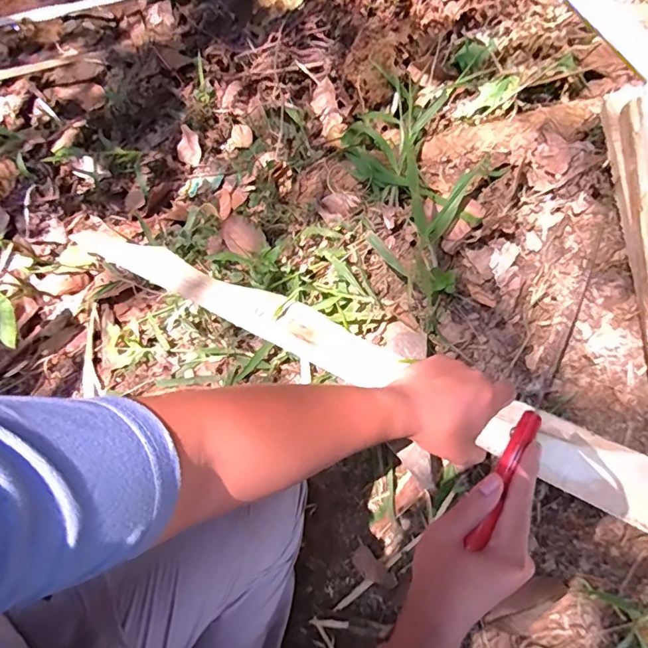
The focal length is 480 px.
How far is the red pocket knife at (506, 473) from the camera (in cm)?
41.2
